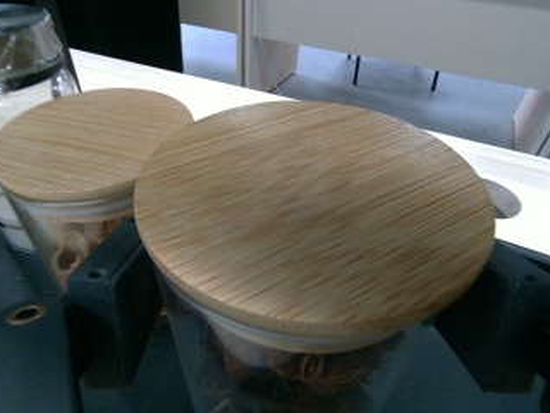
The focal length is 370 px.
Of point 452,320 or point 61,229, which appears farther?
point 61,229

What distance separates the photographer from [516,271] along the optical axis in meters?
0.070

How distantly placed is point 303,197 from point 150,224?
2.8cm

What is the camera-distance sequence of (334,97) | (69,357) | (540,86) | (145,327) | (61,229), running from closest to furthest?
(69,357) → (145,327) → (61,229) → (540,86) → (334,97)

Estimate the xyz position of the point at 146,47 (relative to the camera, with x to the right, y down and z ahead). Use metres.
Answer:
(-0.398, -0.493, 1.138)

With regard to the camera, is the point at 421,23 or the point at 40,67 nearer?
the point at 40,67

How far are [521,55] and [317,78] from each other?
3.509 feet

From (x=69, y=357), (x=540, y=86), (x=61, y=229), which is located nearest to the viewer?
(x=69, y=357)

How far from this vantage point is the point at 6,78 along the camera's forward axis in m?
0.129

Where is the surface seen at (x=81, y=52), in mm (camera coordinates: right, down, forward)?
(-256, -203, 479)

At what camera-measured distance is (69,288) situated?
6.4 cm

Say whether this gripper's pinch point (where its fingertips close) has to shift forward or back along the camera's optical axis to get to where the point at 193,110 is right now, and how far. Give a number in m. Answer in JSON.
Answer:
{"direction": "forward", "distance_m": 0.253}

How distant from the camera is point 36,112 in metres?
0.128

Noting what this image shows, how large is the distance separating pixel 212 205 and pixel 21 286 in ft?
0.565

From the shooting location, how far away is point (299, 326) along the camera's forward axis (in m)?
0.053

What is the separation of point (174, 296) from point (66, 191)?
0.058 m

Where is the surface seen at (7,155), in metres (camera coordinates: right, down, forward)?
(-0.082, -0.015, 0.109)

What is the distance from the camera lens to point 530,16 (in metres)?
1.297

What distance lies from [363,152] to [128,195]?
0.222ft

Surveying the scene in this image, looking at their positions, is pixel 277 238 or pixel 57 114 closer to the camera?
pixel 277 238

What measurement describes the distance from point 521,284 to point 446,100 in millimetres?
2254

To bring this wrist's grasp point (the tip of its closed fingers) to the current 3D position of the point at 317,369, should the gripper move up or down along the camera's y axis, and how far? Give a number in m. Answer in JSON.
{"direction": "down", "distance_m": 0.020}

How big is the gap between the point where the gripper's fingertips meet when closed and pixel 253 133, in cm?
3.6

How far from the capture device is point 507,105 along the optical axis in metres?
2.047

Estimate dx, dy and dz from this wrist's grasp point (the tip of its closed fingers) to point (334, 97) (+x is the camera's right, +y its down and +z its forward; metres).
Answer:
(0.309, -0.588, 1.898)

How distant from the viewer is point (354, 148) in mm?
84

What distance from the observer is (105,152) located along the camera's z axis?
0.374 feet
